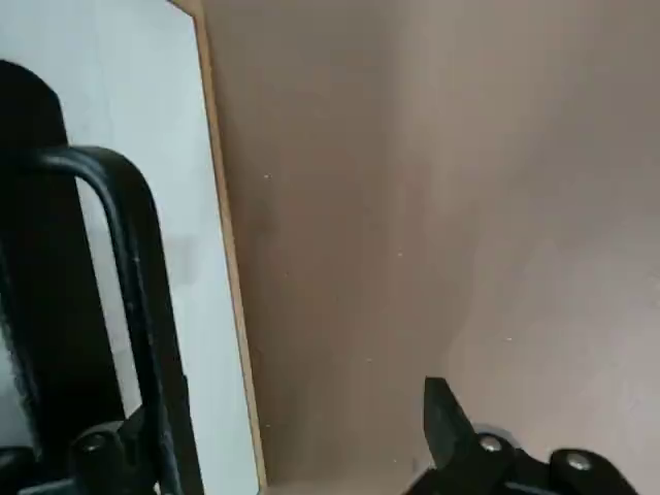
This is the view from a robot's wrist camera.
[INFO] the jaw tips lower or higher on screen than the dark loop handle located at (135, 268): Lower
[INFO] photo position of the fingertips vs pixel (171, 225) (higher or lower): Lower
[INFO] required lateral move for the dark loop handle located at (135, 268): Left
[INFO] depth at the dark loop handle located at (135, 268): 0.090 m
